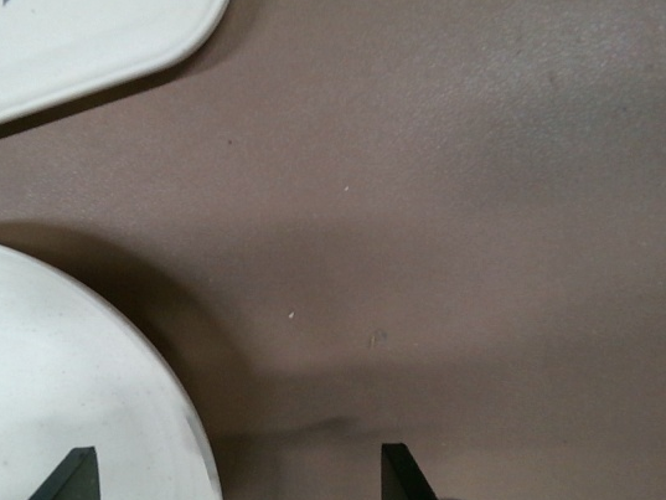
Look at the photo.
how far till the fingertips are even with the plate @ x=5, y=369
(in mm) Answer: 31 millimeters
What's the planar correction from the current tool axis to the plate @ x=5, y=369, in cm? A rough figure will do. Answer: 10 centimeters left and 2 centimeters up
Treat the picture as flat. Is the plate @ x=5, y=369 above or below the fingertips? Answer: above
